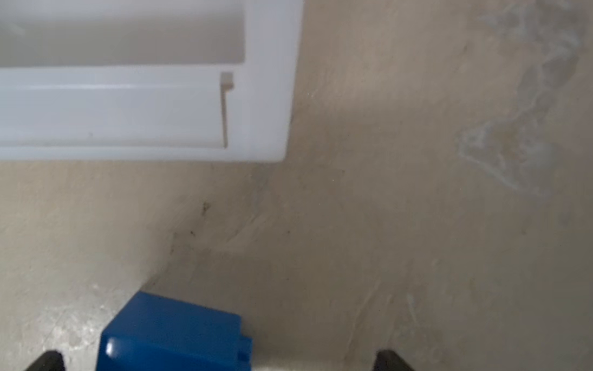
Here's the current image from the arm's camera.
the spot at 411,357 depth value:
137 mm.
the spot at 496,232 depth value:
137 mm.
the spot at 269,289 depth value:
131 mm.
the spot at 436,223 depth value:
135 mm.
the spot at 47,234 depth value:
120 mm.
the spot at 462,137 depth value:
133 mm.
